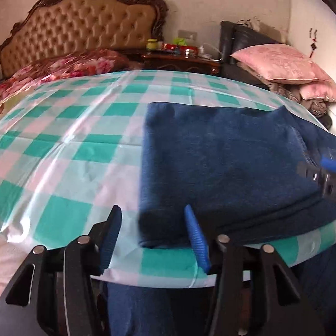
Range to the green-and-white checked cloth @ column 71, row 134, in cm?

22.6 centimetres

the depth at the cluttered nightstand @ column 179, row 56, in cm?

97.2 centimetres

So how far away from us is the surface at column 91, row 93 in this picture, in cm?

35.3 centimetres

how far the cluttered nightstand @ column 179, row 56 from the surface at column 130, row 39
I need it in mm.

556 millimetres

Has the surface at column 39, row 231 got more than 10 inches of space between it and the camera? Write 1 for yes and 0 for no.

0

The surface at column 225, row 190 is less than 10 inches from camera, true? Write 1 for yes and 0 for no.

1

